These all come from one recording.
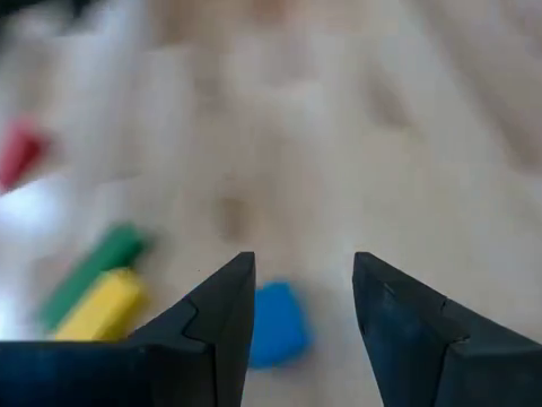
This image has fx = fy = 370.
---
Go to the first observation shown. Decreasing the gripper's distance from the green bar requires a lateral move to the left.
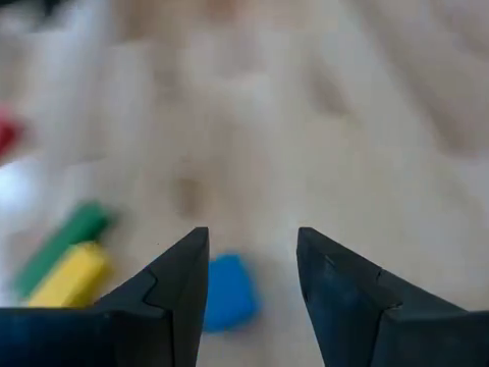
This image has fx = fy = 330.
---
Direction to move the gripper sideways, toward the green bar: left.
